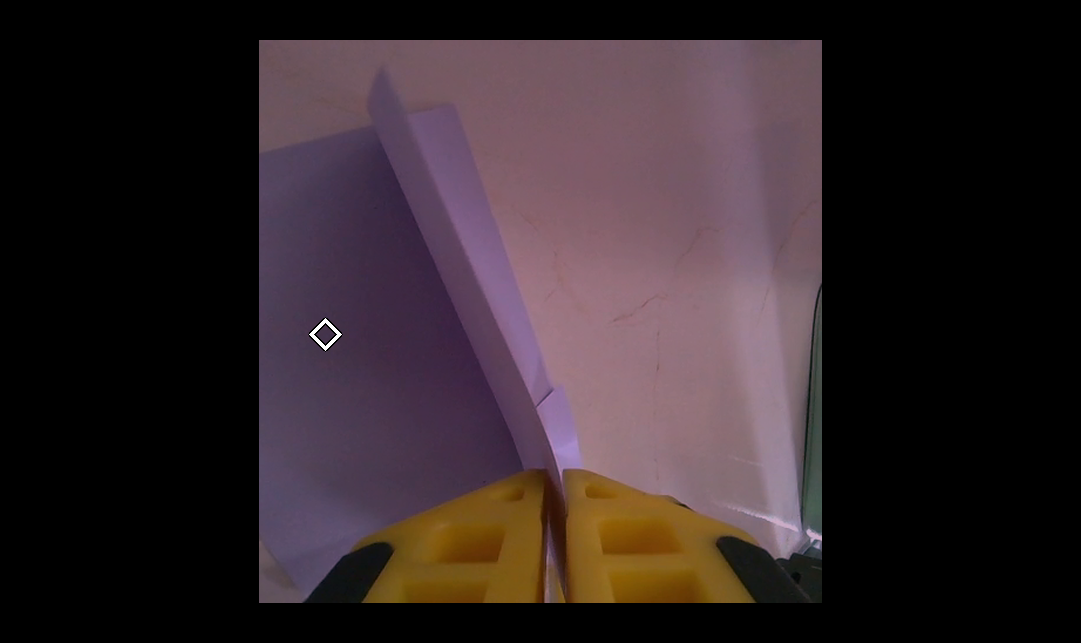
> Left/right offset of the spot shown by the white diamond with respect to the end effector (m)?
0.058 meters to the left
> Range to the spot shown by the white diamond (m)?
about 0.116 meters
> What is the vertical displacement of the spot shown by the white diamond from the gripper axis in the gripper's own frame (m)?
0.018 meters up
